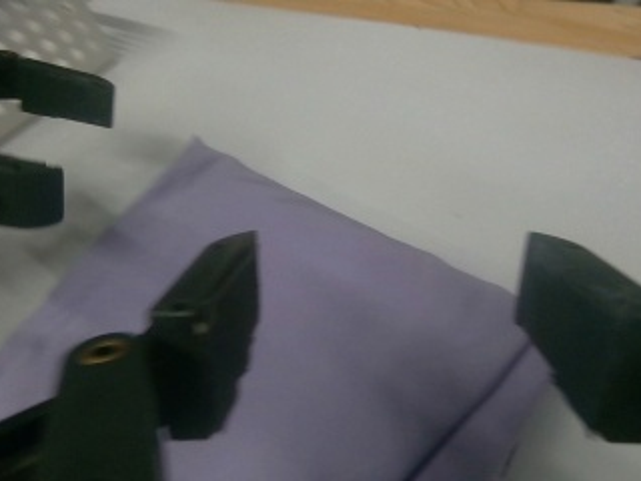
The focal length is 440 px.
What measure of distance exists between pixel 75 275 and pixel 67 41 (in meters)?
0.219

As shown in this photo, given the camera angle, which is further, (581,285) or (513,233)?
(513,233)

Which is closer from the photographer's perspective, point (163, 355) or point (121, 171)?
point (163, 355)

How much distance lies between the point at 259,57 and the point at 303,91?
6.7cm

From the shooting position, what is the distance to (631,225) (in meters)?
0.181

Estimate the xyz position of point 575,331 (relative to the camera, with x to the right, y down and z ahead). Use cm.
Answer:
(4.5, 1.6, 7.4)

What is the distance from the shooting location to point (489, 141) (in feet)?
0.757

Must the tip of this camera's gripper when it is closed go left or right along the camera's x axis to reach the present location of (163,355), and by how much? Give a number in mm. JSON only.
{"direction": "left", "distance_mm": 40}

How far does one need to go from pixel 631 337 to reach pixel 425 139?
0.640 feet

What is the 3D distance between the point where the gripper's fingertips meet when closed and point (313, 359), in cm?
8.3

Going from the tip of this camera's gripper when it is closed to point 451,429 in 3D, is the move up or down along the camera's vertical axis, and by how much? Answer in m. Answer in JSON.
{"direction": "down", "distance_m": 0.060}

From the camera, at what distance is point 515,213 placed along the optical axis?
7.86 inches

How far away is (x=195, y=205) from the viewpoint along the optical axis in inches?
9.97

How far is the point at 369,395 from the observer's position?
0.544 feet

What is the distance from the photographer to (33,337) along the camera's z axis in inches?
8.75

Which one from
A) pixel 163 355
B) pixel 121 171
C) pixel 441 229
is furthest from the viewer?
pixel 121 171

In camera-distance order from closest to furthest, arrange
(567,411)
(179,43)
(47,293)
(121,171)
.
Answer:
(567,411) → (47,293) → (121,171) → (179,43)

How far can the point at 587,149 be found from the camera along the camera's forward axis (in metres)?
0.212

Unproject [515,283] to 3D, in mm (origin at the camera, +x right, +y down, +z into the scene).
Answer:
(83, 18, 179)

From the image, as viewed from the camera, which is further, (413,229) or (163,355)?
(413,229)

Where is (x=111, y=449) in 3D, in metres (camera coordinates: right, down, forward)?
(-0.022, 0.023, 0.048)

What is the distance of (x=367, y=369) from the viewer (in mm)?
172

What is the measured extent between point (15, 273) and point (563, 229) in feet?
0.947

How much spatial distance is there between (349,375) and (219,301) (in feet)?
0.366

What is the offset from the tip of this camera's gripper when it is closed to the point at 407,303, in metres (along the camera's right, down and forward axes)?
(0.022, 0.021, 0.073)

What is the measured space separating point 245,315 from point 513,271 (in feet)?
0.444

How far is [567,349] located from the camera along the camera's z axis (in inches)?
3.00
